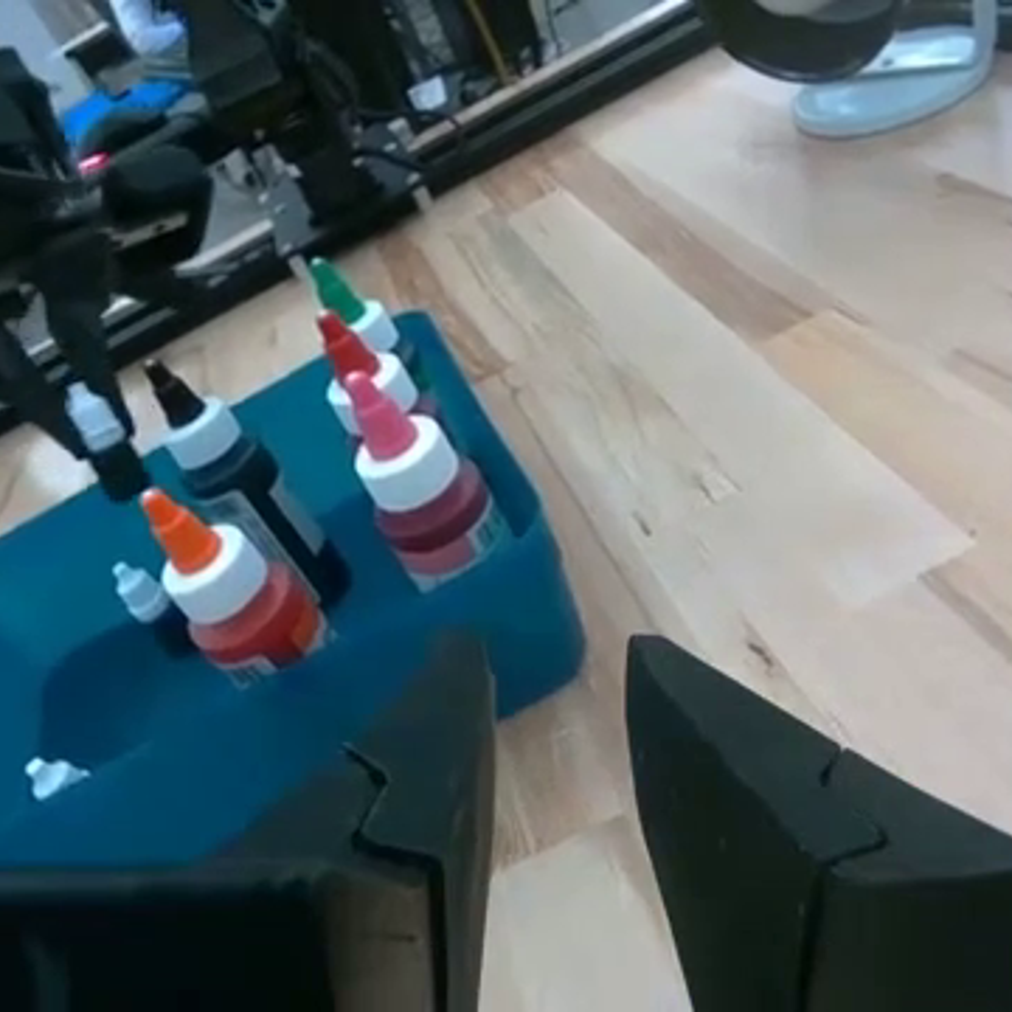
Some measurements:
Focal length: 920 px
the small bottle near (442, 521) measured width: 0.026 meters
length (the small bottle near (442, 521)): 0.063 meters
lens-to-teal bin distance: 0.417 meters
